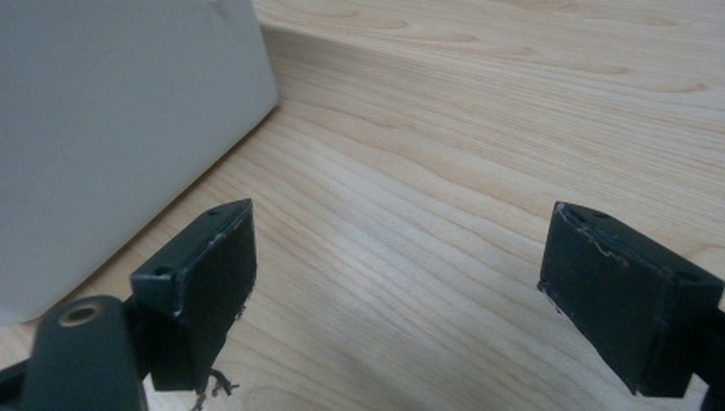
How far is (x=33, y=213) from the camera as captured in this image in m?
0.123

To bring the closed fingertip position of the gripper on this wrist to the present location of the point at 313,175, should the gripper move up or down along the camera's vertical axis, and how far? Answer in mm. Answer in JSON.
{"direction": "up", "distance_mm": 20}

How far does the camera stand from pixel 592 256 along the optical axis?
3.03 inches

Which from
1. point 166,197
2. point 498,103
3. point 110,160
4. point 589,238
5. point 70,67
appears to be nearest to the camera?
point 589,238

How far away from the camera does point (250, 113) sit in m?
0.188

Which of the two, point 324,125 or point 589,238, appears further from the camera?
point 324,125

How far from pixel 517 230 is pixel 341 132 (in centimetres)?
9.7

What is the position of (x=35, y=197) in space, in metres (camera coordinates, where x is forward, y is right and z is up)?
(0.121, -0.107, 0.002)

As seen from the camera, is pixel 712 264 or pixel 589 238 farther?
pixel 712 264

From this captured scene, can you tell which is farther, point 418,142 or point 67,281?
point 418,142

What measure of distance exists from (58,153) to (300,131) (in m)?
0.103

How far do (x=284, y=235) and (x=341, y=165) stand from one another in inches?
1.74

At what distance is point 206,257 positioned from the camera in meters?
0.071

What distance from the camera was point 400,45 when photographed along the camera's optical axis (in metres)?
0.236

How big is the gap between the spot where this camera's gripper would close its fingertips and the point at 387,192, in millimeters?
53

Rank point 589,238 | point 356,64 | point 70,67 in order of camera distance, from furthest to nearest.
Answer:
point 356,64, point 70,67, point 589,238

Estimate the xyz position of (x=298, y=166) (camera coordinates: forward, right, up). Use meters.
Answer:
(0.180, -0.031, 0.018)

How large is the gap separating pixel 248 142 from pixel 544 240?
0.147 metres

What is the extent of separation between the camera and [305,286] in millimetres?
141

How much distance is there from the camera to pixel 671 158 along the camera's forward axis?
0.513 ft

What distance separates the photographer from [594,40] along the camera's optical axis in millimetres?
215

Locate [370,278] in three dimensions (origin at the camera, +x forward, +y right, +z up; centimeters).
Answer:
(13.9, 0.3, -2.7)

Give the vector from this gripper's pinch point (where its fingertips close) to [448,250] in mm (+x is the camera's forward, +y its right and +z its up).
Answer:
(30, 24, -11)

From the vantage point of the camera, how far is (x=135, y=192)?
151mm

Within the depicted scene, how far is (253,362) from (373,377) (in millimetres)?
41

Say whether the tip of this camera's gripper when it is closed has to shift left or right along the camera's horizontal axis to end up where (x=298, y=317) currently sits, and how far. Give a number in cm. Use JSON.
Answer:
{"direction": "left", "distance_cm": 3.2}

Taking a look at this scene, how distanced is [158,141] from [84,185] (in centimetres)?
3.1
